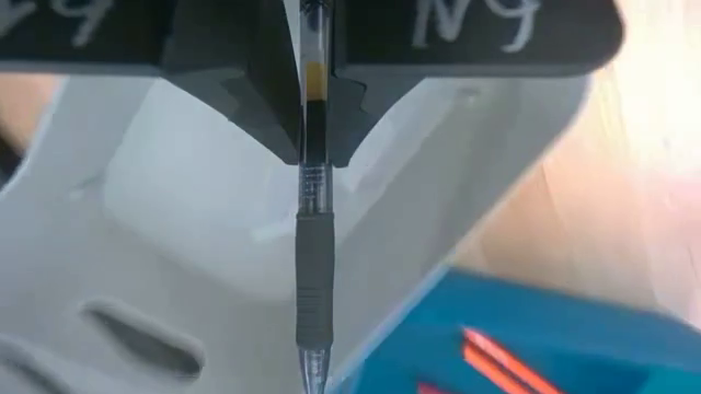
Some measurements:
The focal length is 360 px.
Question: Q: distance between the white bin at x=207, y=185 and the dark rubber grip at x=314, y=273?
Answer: 12 cm.

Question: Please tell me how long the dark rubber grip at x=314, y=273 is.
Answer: 3 cm.

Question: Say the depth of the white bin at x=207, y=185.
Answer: 19 cm.

